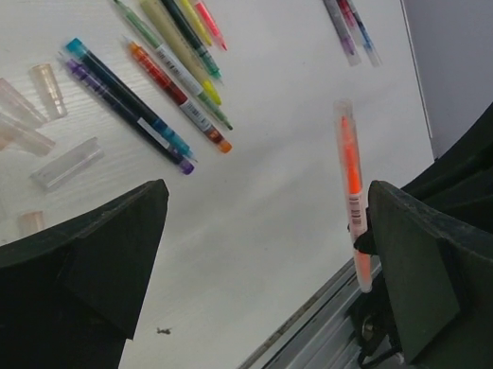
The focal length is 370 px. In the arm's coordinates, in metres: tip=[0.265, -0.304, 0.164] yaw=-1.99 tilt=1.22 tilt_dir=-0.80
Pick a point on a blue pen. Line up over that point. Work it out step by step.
Blue pen: pixel (76, 46)
Spot straight below the gripper: (117, 197)
Offset right in the picture ≈ -0.036 m
Offset up in the picture ≈ 0.097 m
Picture right, in the arm's axes = (cos(yaw), sin(yaw)) = (cos(-1.99), sin(-1.99)) = (-0.407, -0.913)
Picture up, in the arm's axes = (-sin(yaw), cos(yaw)) = (0.913, -0.407)
Move = offset right · picture right + offset up · picture up = -0.036 · (-0.407, -0.913) + 0.097 · (0.913, -0.407) = (0.103, -0.007) m
New position = tip + move = (0.265, -0.304) + (0.103, -0.007) = (0.368, -0.311) m
Distance to move = √(0.103² + (-0.007)²) = 0.103 m
Lined up already (within 0.02 m)? 0.103 ≥ 0.02, so no
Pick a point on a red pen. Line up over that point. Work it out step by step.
Red pen: pixel (143, 59)
Spot straight below the gripper: (117, 197)
Offset right in the picture ≈ 0.009 m
Offset up in the picture ≈ 0.101 m
Picture right, in the arm's axes = (cos(yaw), sin(yaw)) = (cos(-1.99), sin(-1.99)) = (-0.407, -0.913)
Picture up, in the arm's axes = (-sin(yaw), cos(yaw)) = (0.913, -0.407)
Move = offset right · picture right + offset up · picture up = 0.009 · (-0.407, -0.913) + 0.101 · (0.913, -0.407) = (0.089, -0.049) m
New position = tip + move = (0.265, -0.304) + (0.089, -0.049) = (0.354, -0.353) m
Distance to move = √(0.089² + (-0.049)²) = 0.102 m
Lined up already (within 0.02 m)? 0.102 ≥ 0.02, so no
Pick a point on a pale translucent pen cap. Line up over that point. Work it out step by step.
Pale translucent pen cap: pixel (43, 75)
Spot straight below the gripper: (117, 197)
Offset right in the picture ≈ -0.052 m
Offset up in the picture ≈ 0.074 m
Picture right, in the arm's axes = (cos(yaw), sin(yaw)) = (cos(-1.99), sin(-1.99)) = (-0.407, -0.913)
Picture up, in the arm's axes = (-sin(yaw), cos(yaw)) = (0.913, -0.407)
Move = offset right · picture right + offset up · picture up = -0.052 · (-0.407, -0.913) + 0.074 · (0.913, -0.407) = (0.089, 0.017) m
New position = tip + move = (0.265, -0.304) + (0.089, 0.017) = (0.354, -0.287) m
Distance to move = √(0.089² + 0.017²) = 0.091 m
Lined up already (within 0.02 m)? 0.091 ≥ 0.02, so no
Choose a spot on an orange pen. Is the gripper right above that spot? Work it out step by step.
Orange pen: pixel (349, 144)
Spot straight below the gripper: (117, 197)
Offset right in the picture ≈ 0.042 m
Offset up in the picture ≈ 0.022 m
Picture right, in the arm's axes = (cos(yaw), sin(yaw)) = (cos(-1.99), sin(-1.99)) = (-0.407, -0.913)
Picture up, in the arm's axes = (-sin(yaw), cos(yaw)) = (0.913, -0.407)
Move = offset right · picture right + offset up · picture up = 0.042 · (-0.407, -0.913) + 0.022 · (0.913, -0.407) = (0.003, -0.047) m
New position = tip + move = (0.265, -0.304) + (0.003, -0.047) = (0.268, -0.351) m
Distance to move = √(0.003² + (-0.047)²) = 0.047 m
Lined up (within 0.02 m)? 0.047 ≥ 0.02, so no
